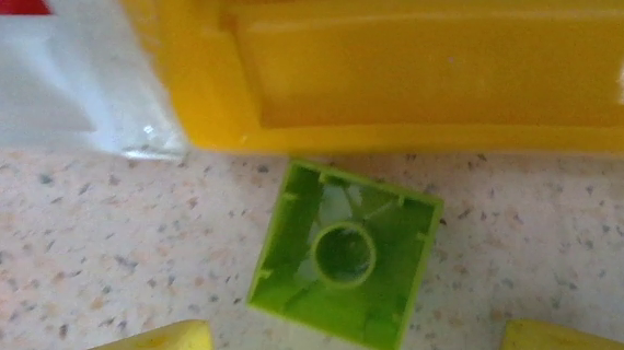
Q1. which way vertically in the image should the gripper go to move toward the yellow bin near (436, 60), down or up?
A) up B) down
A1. A)

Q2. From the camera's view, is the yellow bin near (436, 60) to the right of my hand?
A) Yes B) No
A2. A)

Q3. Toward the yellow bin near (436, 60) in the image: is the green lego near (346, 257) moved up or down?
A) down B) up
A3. B)

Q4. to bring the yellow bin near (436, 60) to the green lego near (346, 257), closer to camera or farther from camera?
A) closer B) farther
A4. B)

